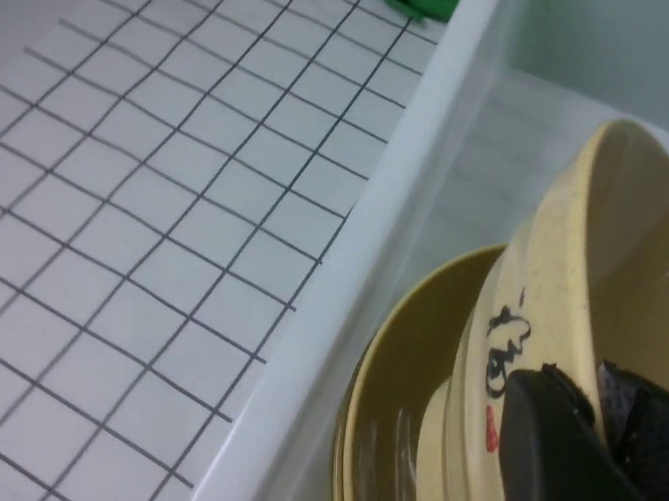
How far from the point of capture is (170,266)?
41.0 cm

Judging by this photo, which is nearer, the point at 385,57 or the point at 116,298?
the point at 116,298

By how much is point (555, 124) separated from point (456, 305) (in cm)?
28.8

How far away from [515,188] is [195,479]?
30.3cm

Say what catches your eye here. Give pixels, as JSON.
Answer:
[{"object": "tan bowl", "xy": [637, 265]}]

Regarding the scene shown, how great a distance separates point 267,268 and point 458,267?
0.17m

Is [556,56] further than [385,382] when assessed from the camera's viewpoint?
Yes

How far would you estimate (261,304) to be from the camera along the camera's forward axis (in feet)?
1.33

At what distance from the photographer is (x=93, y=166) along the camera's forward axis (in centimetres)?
44.1

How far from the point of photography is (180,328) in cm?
39.1

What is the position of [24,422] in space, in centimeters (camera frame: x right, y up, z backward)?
(-17.5, -9.7, -35.5)

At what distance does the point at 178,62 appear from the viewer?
498 mm

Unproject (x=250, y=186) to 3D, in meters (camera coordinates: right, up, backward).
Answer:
(-0.060, 0.046, -0.449)

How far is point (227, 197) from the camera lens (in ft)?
1.45

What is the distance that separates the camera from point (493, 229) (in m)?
0.45

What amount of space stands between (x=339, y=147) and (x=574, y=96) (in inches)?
8.33

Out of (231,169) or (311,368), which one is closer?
(311,368)

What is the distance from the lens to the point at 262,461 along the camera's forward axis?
0.22m
